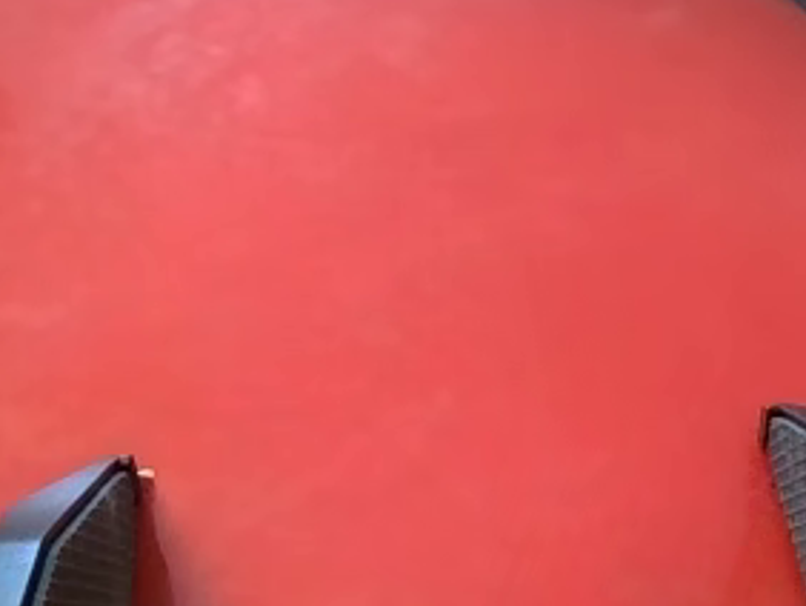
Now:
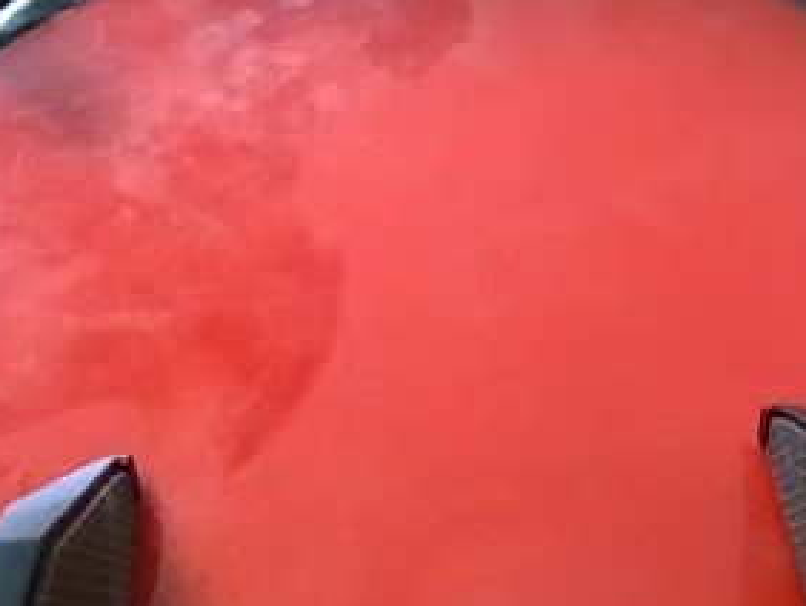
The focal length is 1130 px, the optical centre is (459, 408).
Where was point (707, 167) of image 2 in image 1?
[623, 156]
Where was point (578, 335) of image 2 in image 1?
[465, 335]
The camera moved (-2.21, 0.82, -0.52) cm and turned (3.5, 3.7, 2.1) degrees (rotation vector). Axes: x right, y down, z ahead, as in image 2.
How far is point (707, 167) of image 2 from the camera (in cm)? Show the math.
Match in image 1: (623, 156)
Lens distortion: small
Without the rotation = (623, 156) rotated by (-3.5, -3.7, -2.1) degrees = (540, 225)
Parallax in x = 540 - 707 = -167 px
Pixels from centre = 540 - 459 = 81 px
Depth = (focal length * move right - pixels from centre * move ahead) / parallax = (1130 * (-2.21) - 81 * (-0.52)) / (-167) = (-2497.3 - (-42.12)) / (-167) = -2455.18 / (-167) = 14.7 cm
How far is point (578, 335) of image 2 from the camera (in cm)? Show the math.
Match in image 1: (465, 335)
Lens distortion: small
Without the rotation = (465, 335) rotated by (-3.5, -3.7, -2.1) degrees = (391, 405)
Parallax in x = 391 - 578 = -187 px
Pixels from centre = 391 - 459 = -68 px
Depth = (focal length * move right - pixels from centre * move ahead) / parallax = (1130 * (-2.21) - (-68) * (-0.52)) / (-187) = (-2497.3 - 35.36) / (-187) = -2532.66 / (-187) = 13.5 cm
